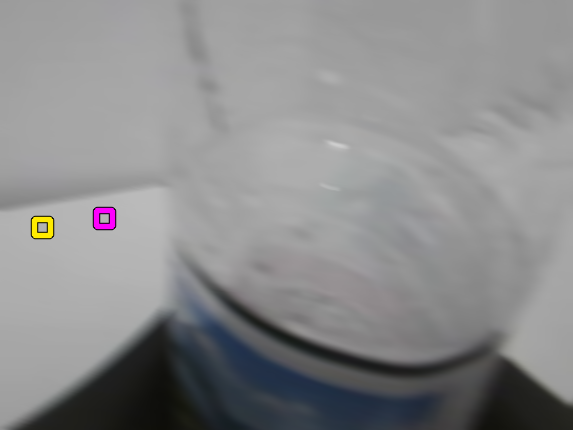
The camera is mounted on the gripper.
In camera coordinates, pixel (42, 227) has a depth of 35.6 cm.
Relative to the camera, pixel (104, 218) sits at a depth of 35.8 cm.
